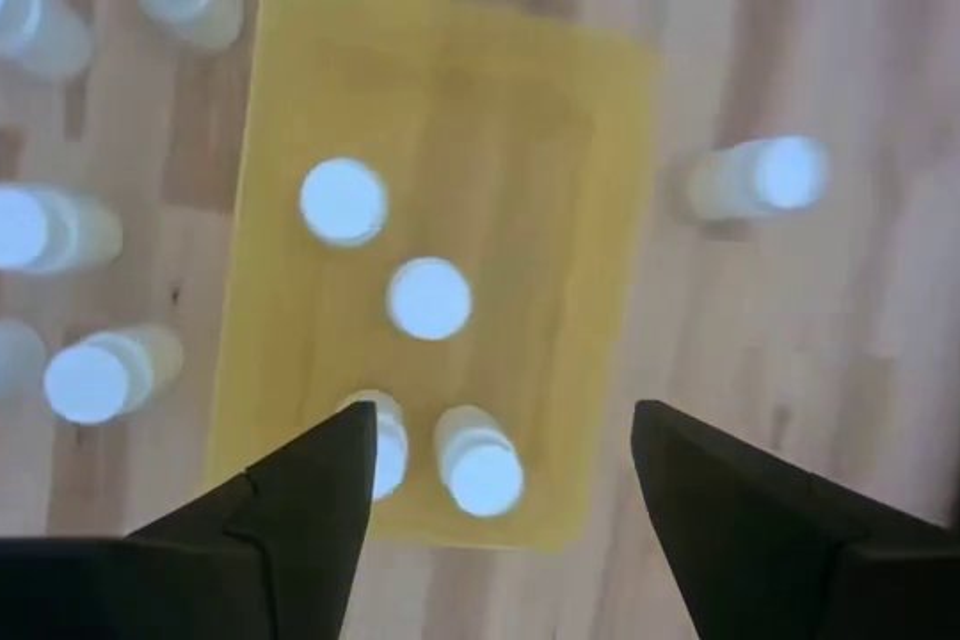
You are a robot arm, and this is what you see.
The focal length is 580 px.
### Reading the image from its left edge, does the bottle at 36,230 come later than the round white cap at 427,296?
no

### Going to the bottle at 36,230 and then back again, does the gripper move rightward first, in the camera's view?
no

